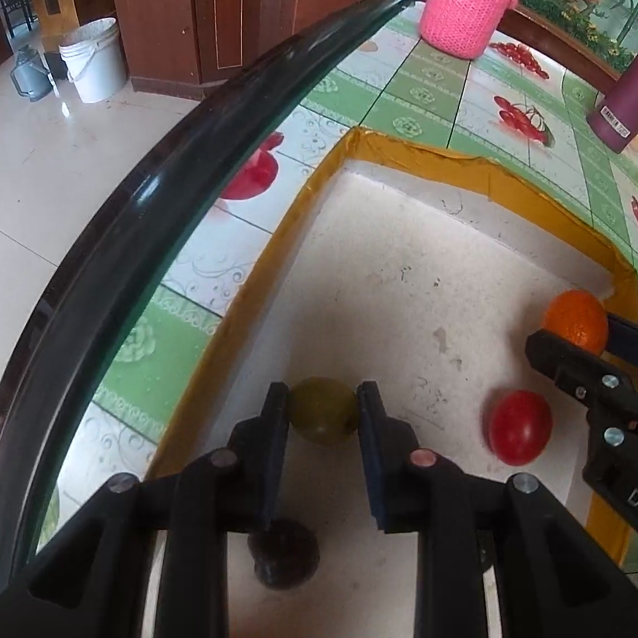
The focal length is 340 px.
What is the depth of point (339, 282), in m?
0.150
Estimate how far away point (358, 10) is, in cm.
27.1
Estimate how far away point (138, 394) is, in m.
0.122
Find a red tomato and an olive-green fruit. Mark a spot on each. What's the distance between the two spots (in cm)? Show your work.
Red tomato: pixel (518, 426), depth ≈ 11.5 cm
Olive-green fruit: pixel (324, 411), depth ≈ 10.6 cm
Offset in the image plane ≈ 8.0 cm
Depth offset = 11.5 - 10.6 = 0.9 cm
Distance = sqrt(offset in the image plane^2 + depth offset^2) = sqrt(8.0^2 + 0.9^2) = 8.1 cm
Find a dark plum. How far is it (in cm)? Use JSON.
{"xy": [284, 554], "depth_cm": 9.1}
